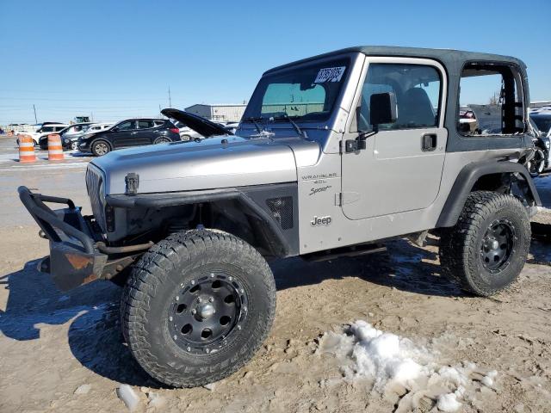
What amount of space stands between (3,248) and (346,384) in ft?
15.4

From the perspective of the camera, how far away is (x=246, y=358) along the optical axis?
274 cm

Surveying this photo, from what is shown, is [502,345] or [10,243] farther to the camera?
[10,243]

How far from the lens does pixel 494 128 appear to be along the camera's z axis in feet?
15.4

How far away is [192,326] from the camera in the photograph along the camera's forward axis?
105 inches

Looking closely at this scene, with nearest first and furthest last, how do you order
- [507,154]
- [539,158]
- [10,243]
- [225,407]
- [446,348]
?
[225,407] → [446,348] → [507,154] → [10,243] → [539,158]

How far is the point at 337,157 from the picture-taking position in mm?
2951

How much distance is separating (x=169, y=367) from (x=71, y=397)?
657 mm

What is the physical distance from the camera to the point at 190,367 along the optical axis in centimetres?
256

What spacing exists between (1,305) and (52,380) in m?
1.52

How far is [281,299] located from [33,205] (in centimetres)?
217

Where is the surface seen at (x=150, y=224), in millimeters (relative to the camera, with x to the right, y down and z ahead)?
(-873, 129, 3010)

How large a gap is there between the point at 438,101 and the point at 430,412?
7.60ft

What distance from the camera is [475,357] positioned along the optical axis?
112 inches

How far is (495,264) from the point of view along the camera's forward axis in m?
3.86

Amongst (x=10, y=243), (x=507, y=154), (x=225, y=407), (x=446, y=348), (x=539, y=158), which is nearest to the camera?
(x=225, y=407)

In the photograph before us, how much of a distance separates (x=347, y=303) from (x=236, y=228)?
52.2 inches

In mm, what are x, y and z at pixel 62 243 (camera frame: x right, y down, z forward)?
(-1292, 227, 2617)

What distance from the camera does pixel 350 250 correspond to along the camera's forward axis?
346 centimetres

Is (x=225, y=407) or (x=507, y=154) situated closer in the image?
(x=225, y=407)

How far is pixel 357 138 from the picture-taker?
300cm

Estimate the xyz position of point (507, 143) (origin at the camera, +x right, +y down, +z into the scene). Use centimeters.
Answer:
(205, -56, 382)

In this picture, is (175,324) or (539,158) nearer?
(175,324)
